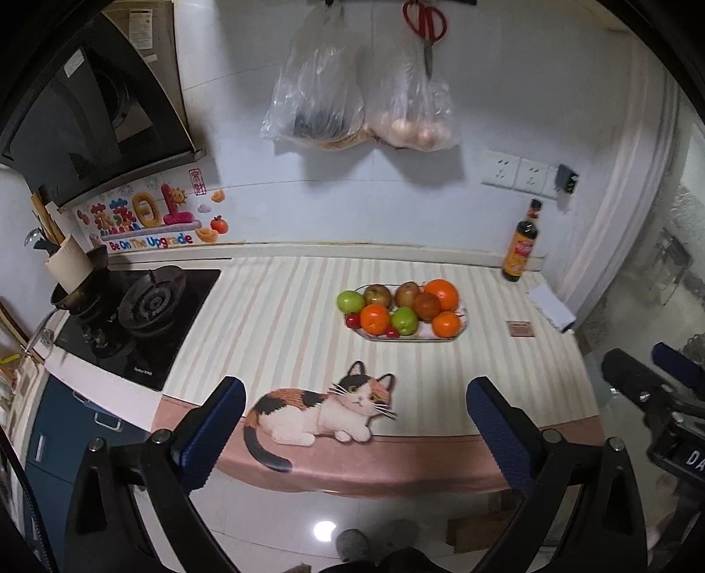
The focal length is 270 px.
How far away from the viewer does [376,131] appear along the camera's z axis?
45.2 cm

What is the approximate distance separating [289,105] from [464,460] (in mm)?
681

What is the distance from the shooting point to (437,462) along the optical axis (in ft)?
1.261

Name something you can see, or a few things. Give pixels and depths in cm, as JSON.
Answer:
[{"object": "green apple", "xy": [351, 302], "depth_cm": 54.9}, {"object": "oval plate", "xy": [454, 336], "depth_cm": 53.1}, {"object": "gas stove", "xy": [146, 308], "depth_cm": 60.4}]

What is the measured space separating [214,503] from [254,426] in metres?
0.945

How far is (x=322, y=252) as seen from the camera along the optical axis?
750 millimetres

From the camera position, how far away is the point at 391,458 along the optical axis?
0.396 m

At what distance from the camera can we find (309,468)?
0.385 m

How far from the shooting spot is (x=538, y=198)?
557 mm

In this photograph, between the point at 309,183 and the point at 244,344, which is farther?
the point at 309,183

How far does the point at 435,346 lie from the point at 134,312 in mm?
810

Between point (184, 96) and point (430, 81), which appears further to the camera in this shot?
point (184, 96)

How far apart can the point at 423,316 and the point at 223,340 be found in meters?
0.446

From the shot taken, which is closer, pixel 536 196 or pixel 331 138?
pixel 331 138

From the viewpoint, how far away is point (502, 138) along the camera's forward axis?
467 millimetres

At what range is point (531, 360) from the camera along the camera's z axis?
0.508 m

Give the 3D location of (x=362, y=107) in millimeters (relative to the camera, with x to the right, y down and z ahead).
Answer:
(15, -366, 423)

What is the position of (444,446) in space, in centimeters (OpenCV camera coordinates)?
(15.7, 25.7, 40.3)
